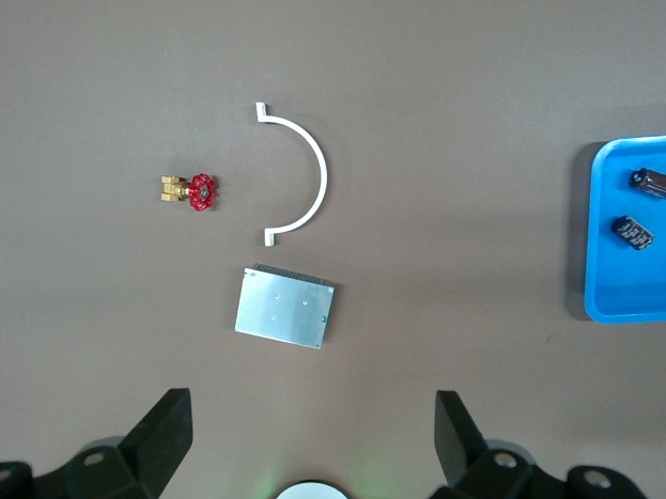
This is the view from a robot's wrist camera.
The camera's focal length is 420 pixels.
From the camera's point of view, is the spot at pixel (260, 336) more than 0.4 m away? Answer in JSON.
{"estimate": true}
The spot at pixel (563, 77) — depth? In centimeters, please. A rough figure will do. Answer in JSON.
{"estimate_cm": 56}
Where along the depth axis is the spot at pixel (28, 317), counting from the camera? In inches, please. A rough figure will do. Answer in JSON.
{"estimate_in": 26}
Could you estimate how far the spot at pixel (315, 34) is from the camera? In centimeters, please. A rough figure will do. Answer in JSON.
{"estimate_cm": 56}
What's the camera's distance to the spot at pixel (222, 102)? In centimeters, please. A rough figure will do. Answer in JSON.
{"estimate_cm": 59}
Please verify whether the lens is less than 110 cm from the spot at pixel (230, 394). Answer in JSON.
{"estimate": true}
